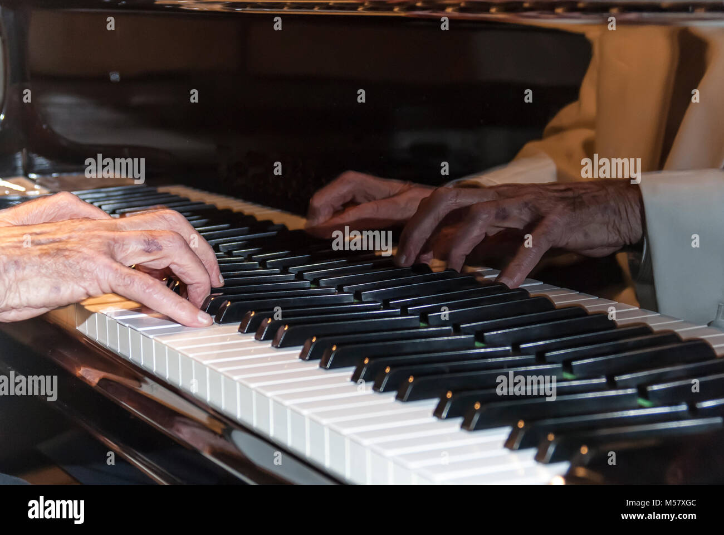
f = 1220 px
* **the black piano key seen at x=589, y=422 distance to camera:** 0.588 m
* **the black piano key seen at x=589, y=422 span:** 0.087 m
